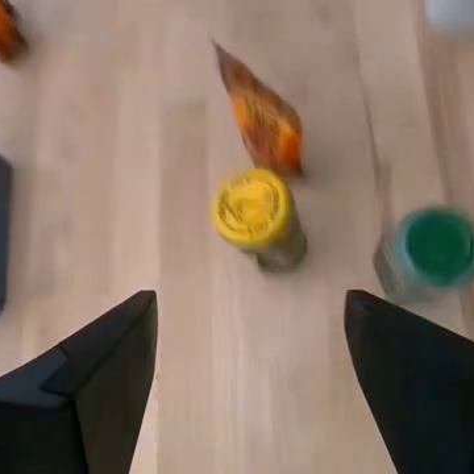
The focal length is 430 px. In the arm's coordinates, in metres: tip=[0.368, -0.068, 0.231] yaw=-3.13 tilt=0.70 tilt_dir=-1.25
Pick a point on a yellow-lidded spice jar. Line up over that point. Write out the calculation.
Yellow-lidded spice jar: at (256, 219)
Going straight down, the gripper lands at: (300, 356)
Offset right in the picture ~ -0.015 m
Offset up in the picture ~ 0.073 m
Picture right, in the arm's axes = (cos(yaw), sin(yaw)) = (cos(-3.13), sin(-3.13)) = (-1.000, -0.012)
Picture up, in the arm's axes = (-sin(yaw), cos(yaw)) = (0.012, -1.000)
Move = offset right * picture right + offset up * picture up = -0.015 * (-1.000, -0.012) + 0.073 * (0.012, -1.000) = (0.016, -0.073) m
Goal = tip + move = (0.368, -0.068) + (0.016, -0.073) = (0.384, -0.141) m
Distance to move = sqrt(0.016**2 + (-0.073)**2) = 0.075 m
Lined up before moving (within 0.02 m)? 0.075 >= 0.02, so no
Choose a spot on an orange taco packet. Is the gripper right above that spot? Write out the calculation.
Orange taco packet: at (265, 113)
Going straight down, the gripper lands at: (300, 356)
Offset right in the picture ~ -0.008 m
Offset up in the picture ~ 0.154 m
Picture right, in the arm's axes = (cos(yaw), sin(yaw)) = (cos(-3.13), sin(-3.13)) = (-1.000, -0.012)
Picture up, in the arm's axes = (-sin(yaw), cos(yaw)) = (0.012, -1.000)
Move = offset right * picture right + offset up * picture up = -0.008 * (-1.000, -0.012) + 0.154 * (0.012, -1.000) = (0.010, -0.154) m
Goal = tip + move = (0.368, -0.068) + (0.010, -0.154) = (0.378, -0.222) m
Distance to move = sqrt(0.010**2 + (-0.154)**2) = 0.154 m
Lined up (within 0.02 m)? 0.154 >= 0.02, so no
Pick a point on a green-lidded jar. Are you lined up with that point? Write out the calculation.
Green-lidded jar: at (432, 250)
Going straight down, the gripper lands at: (300, 356)
Offset right in the picture ~ 0.077 m
Offset up in the picture ~ 0.047 m
Picture right, in the arm's axes = (cos(yaw), sin(yaw)) = (cos(-3.13), sin(-3.13)) = (-1.000, -0.012)
Picture up, in the arm's axes = (-sin(yaw), cos(yaw)) = (0.012, -1.000)
Move = offset right * picture right + offset up * picture up = 0.077 * (-1.000, -0.012) + 0.047 * (0.012, -1.000) = (-0.076, -0.048) m
Goal = tip + move = (0.368, -0.068) + (-0.076, -0.048) = (0.292, -0.116) m
Distance to move = sqrt((-0.076)**2 + (-0.048)**2) = 0.090 m
Lined up (within 0.02 m)? 0.090 >= 0.02, so no
